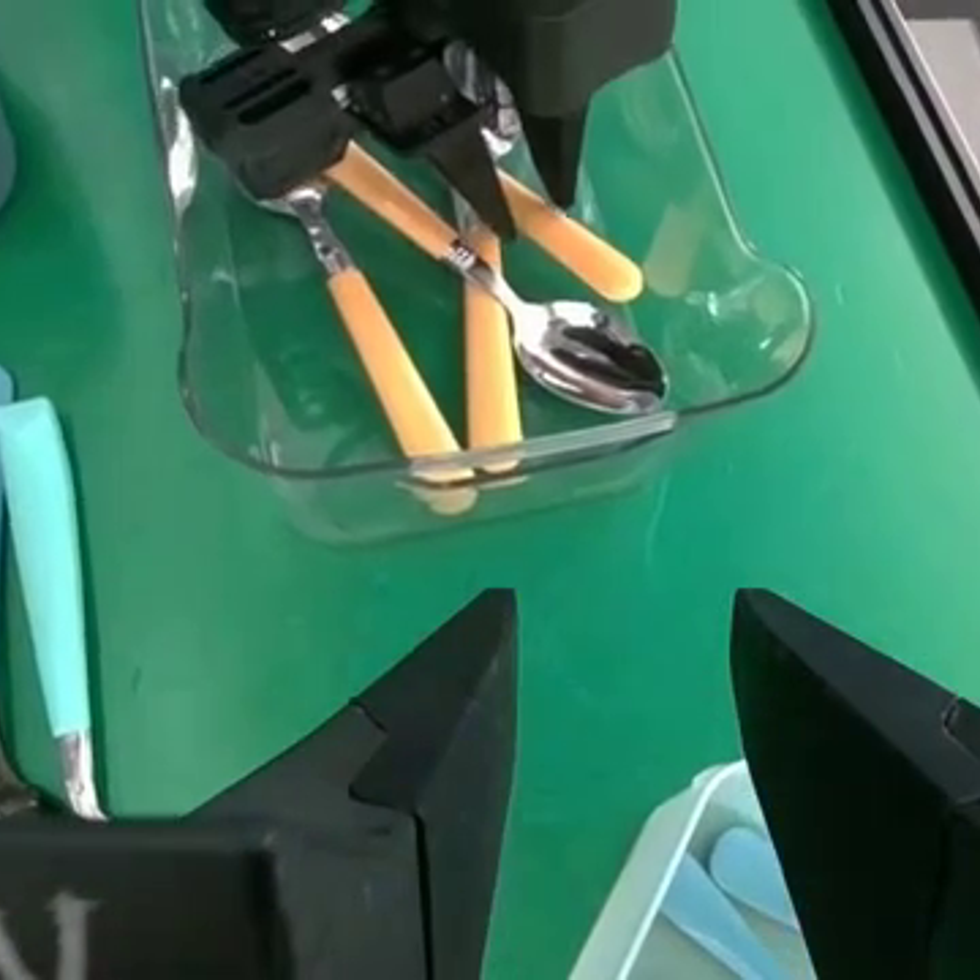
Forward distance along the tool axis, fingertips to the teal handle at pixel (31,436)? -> About 17.7 cm
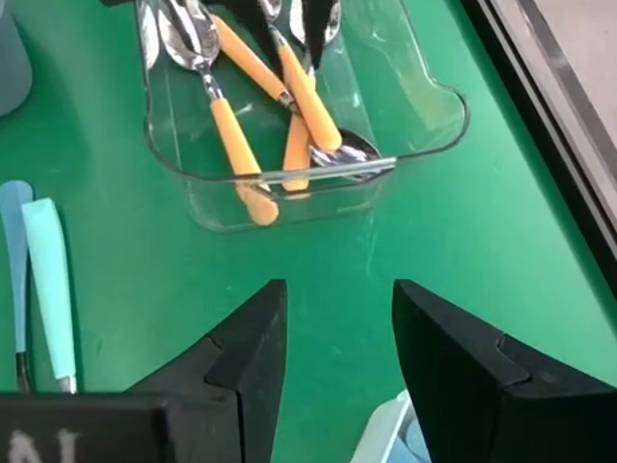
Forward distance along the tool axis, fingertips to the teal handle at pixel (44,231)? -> About 15.2 cm
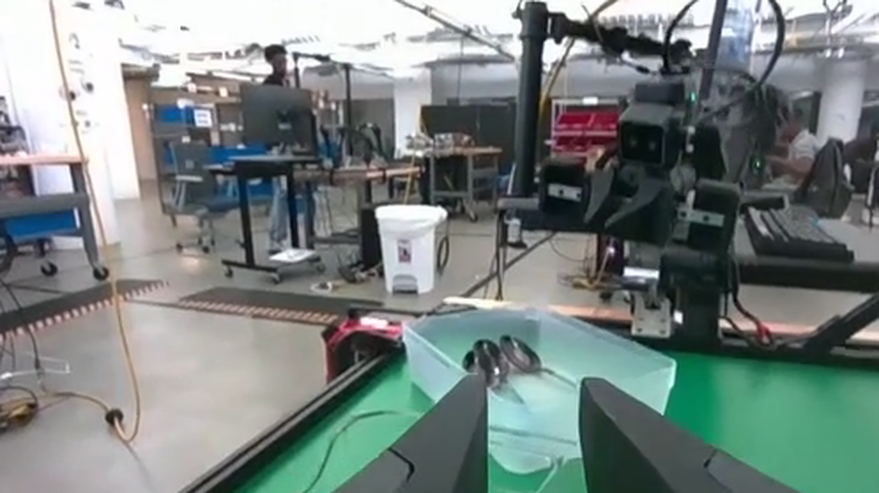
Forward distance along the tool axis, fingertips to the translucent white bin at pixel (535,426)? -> About 31.6 cm
